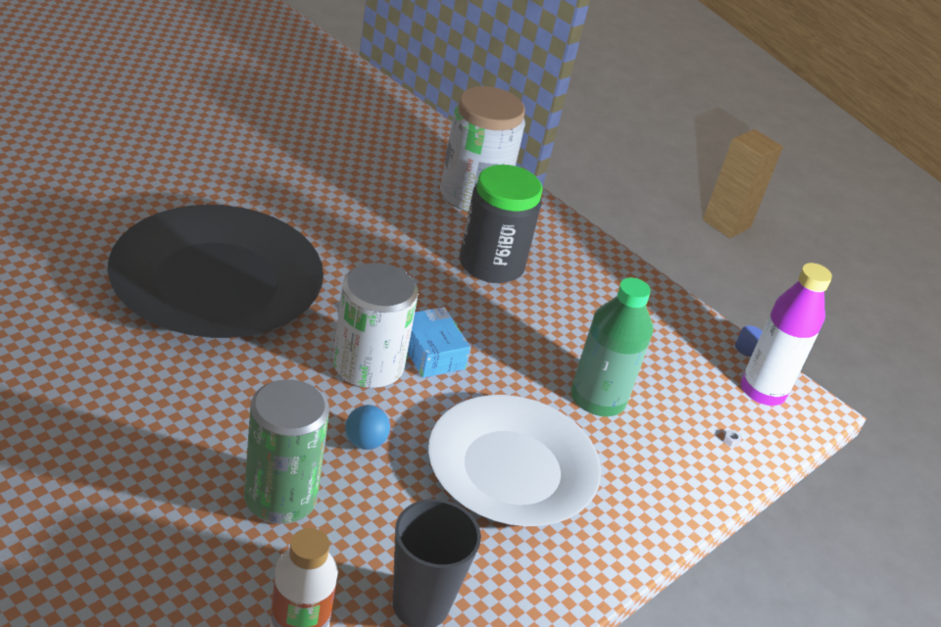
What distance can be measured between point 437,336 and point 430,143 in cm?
42.2

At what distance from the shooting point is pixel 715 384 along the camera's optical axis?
4.278 ft

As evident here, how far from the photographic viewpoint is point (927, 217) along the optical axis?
3.43 metres

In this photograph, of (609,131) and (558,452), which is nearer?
(558,452)

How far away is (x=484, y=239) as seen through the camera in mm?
1331

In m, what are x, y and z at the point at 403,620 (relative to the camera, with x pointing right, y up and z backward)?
(-0.056, -0.258, -1.000)

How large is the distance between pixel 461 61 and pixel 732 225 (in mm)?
973

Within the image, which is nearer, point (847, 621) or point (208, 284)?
point (208, 284)

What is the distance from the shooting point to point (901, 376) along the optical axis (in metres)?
2.85

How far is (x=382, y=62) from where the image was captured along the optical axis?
274.7 cm

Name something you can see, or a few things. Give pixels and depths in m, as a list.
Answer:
- nut (732,441): 1.227 m

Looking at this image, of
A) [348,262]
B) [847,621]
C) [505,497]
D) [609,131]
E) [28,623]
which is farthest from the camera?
[609,131]

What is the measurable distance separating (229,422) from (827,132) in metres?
2.98

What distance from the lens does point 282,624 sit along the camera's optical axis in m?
0.95

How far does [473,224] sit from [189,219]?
32.0 cm

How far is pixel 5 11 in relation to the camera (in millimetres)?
1648

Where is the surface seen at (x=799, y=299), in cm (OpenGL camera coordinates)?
(33.5, 1.4, -121.4)

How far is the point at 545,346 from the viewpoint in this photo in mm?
1304
